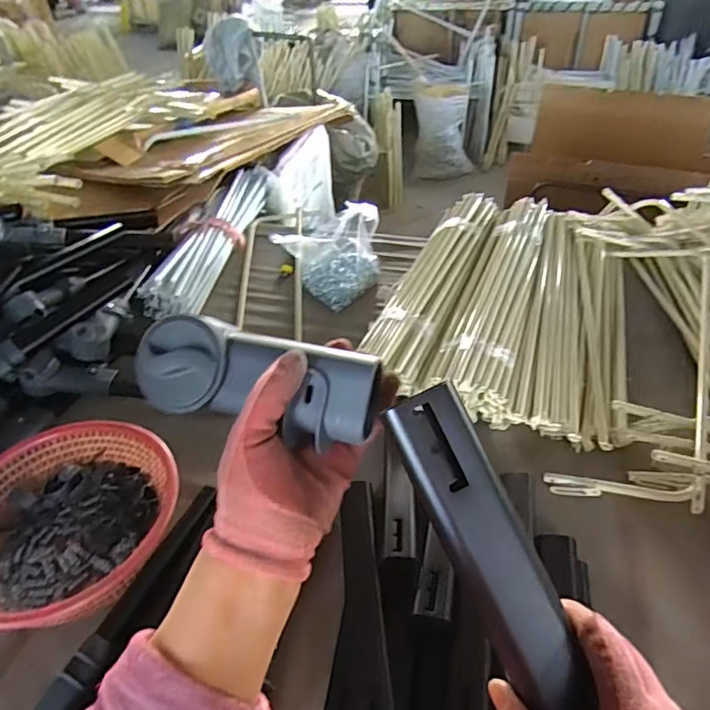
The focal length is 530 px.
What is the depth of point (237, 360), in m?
0.34
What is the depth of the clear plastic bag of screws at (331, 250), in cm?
125.4
